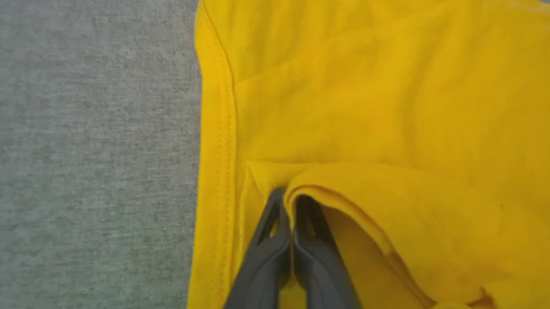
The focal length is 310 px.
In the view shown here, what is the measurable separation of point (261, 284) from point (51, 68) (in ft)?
0.37

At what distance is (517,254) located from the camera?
0.350ft

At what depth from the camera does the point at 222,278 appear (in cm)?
9.5

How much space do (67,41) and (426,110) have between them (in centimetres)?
15.1

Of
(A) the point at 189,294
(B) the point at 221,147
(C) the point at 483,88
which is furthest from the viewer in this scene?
(C) the point at 483,88

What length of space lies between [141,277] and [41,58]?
91 millimetres

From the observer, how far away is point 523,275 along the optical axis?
106 mm

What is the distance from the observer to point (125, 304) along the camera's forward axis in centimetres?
9.2

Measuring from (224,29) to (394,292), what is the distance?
0.12 m

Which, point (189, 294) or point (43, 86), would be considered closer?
point (189, 294)

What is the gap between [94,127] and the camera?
0.11m

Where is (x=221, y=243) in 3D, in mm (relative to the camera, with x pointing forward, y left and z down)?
(100, 17, 28)

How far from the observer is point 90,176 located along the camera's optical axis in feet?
0.34

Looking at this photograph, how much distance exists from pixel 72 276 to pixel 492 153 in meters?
0.16

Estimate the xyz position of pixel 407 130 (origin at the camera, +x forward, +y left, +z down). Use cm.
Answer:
(12.8, -5.6, -1.0)

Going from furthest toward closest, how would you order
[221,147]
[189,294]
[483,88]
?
[483,88], [221,147], [189,294]

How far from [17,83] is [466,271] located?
17.4 centimetres

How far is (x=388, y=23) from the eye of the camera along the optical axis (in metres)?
0.15

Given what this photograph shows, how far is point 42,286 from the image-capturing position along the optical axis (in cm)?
9.1

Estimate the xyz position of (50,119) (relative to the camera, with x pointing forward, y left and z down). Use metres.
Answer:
(0.111, 0.076, -0.012)

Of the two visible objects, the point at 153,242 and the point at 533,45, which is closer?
the point at 153,242

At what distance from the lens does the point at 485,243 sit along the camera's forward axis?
0.11m

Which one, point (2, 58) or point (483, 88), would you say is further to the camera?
point (483, 88)
